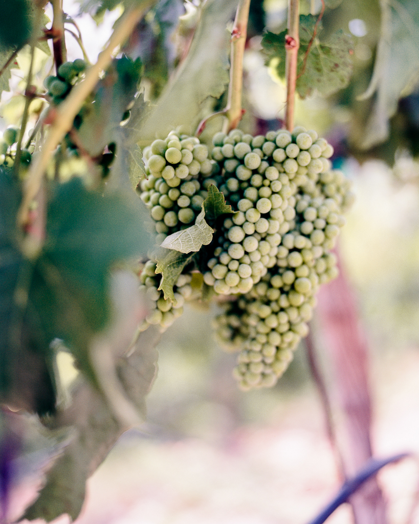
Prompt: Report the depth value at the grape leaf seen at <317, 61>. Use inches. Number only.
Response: 16.4

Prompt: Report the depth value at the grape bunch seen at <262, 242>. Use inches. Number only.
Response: 13.8

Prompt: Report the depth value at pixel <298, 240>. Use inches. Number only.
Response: 14.6

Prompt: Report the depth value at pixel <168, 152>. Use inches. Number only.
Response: 13.4

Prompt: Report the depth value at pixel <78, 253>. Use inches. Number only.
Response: 10.0

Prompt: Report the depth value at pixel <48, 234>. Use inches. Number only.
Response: 10.2

